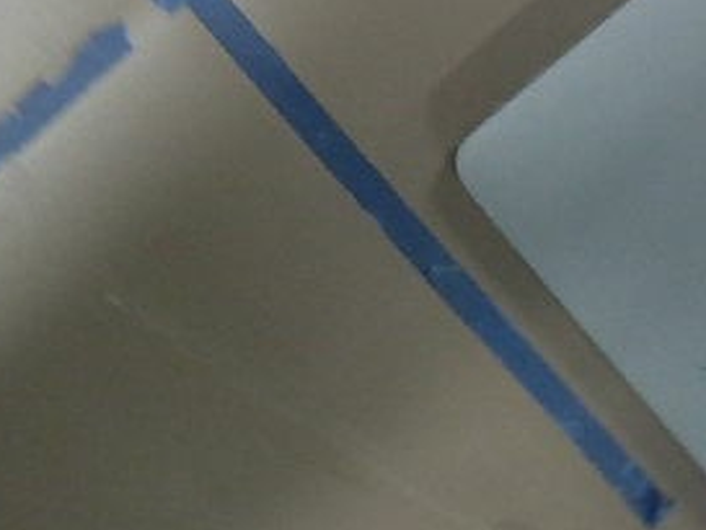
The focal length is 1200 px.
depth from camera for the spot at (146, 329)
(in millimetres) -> approximately 336 millimetres
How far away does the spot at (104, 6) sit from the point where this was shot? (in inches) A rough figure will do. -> approximately 13 inches
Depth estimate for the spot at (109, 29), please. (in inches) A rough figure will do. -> approximately 13 inches
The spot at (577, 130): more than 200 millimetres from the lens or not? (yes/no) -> yes
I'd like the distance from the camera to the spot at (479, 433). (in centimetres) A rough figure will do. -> approximately 35 centimetres
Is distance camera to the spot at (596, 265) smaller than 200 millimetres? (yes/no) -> no
